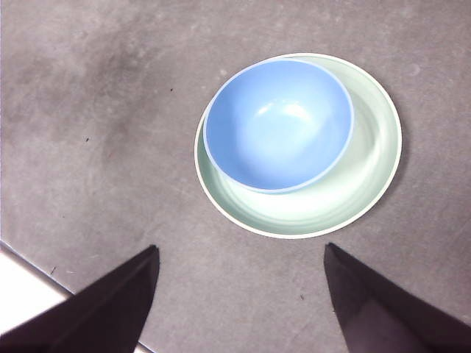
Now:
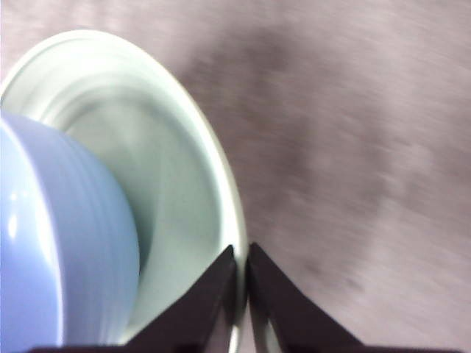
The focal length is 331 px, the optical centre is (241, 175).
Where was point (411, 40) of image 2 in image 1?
[395, 46]
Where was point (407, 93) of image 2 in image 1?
[387, 68]
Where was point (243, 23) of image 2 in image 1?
[306, 10]
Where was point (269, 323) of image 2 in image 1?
on the gripper
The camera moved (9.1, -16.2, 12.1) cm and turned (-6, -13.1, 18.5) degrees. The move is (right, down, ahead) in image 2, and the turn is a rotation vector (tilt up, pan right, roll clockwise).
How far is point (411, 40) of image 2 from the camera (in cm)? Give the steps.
In image 1: (395, 46)
Lens distortion: small
Without the rotation = (395, 46) rotated by (6, 13.1, -18.5) degrees = (443, -82)
Parallax in y = -82 − 40 = -122 px
Pixels from centre = -82 − 175 = -257 px
Depth = (focal length × move down − pixels from centre × move ahead) / parallax = (331 × (-16.2) − (-257) × 12.1) / (-122) = (-5362.2 − (-3109.7)) / (-122) = -2252.5 / (-122) = 18.5 cm
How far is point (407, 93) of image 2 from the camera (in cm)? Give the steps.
In image 1: (387, 68)
Lens distortion: small
Without the rotation = (387, 68) rotated by (6, 13.1, -18.5) degrees = (440, -52)
Parallax in y = -52 − 93 = -145 px
Pixels from centre = -52 − 175 = -227 px
Depth = (focal length × move down − pixels from centre × move ahead) / parallax = (331 × (-16.2) − (-227) × 12.1) / (-145) = (-5362.2 − (-2746.7)) / (-145) = -2615.5 / (-145) = 18.0 cm
